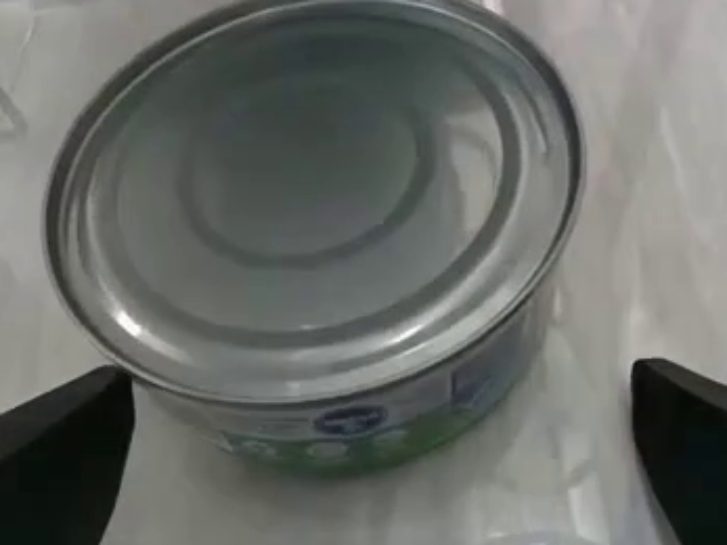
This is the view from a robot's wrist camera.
Of the point at x=68, y=116 and the point at x=5, y=390, which one is farther from the camera?
The point at x=68, y=116.
Distance of the point at x=717, y=464 from the lens? No need to be exact.
~9 cm.
Depth ordering question: the point at x=665, y=378 in front of the point at x=19, y=346 relative to the camera?
Yes.
Is the point at x=692, y=254 less than 23 cm out from the lens?
Yes.
Tell me the distance from the viewpoint to the point at x=577, y=271. No need to be exact.
~12 cm.
